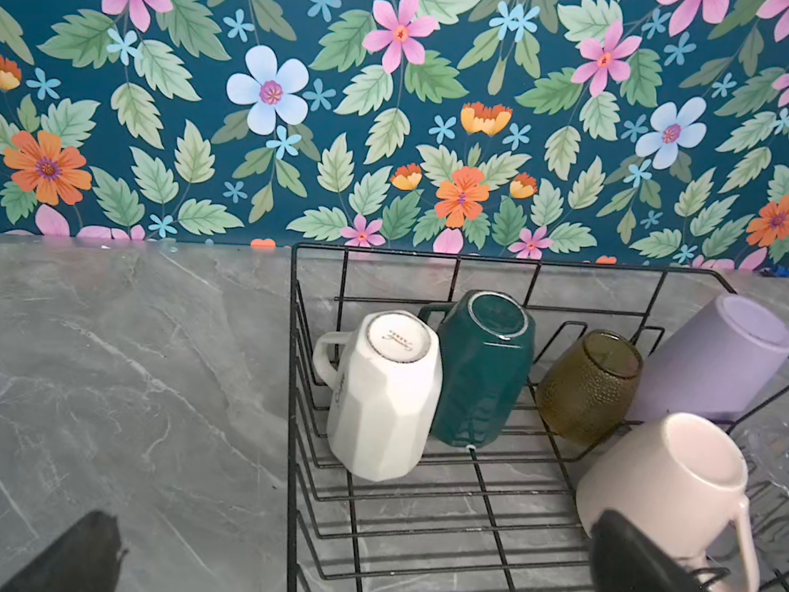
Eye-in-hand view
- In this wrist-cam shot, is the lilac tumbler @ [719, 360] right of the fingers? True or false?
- true
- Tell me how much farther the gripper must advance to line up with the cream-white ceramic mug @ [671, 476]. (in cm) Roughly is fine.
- Something like 15 cm.
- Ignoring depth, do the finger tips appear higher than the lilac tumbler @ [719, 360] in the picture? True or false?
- False.
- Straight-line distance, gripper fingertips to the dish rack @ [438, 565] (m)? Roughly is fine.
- 0.32 m.
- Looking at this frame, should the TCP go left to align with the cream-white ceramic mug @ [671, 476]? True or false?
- false
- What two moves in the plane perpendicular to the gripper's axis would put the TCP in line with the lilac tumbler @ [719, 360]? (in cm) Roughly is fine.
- To line the gripper up with the lilac tumbler @ [719, 360] in its own frame, it should move 29 cm to the right and 14 cm down.
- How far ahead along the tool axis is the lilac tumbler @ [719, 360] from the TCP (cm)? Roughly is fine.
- I'd say 24 cm.
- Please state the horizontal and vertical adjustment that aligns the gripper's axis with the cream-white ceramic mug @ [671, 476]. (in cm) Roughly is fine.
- Go 21 cm to the right and 16 cm down.
